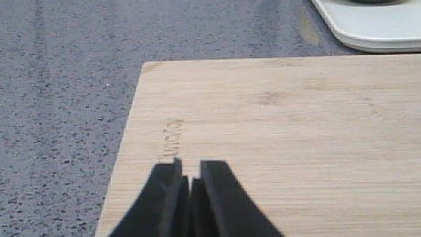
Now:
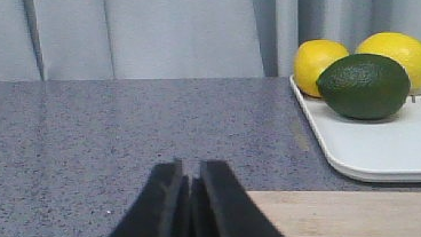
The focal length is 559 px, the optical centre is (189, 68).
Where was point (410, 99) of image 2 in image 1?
out of view
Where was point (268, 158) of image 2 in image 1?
[272, 38]
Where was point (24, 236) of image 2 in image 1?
[22, 107]
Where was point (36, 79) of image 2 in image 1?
out of view
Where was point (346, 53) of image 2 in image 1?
out of view
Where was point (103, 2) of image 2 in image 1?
out of view
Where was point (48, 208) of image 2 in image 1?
[46, 85]
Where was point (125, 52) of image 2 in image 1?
out of view
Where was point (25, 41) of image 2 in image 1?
out of view
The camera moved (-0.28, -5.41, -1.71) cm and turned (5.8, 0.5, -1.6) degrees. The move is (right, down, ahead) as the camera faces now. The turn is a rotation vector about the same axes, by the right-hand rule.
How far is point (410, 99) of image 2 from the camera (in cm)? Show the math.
In image 1: out of view, so can't triangulate
Estimated depth: about 62.0 cm
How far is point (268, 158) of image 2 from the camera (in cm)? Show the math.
In image 1: (272, 38)
Lens distortion: small
With the camera's turn undone = (272, 38) rotated by (-5.8, -0.5, 1.6) degrees = (267, 97)
Shift in y = 97 - 158 = -61 px
Pixels from centre = 97 - 68 = 29 px
Depth = (focal length * move down - pixels from centre * move ahead) / shift = (559 * (-5.41) - 29 * (-1.71)) / (-61) = (-3024.19 - (-49.59)) / (-61) = -2974.6 / (-61) = 48.8 cm
